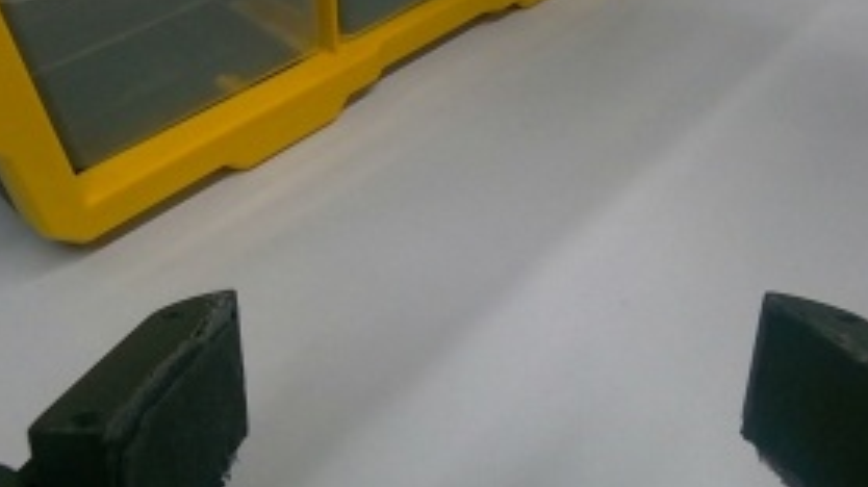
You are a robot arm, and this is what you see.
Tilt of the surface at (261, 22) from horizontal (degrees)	87°
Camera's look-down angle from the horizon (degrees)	47°
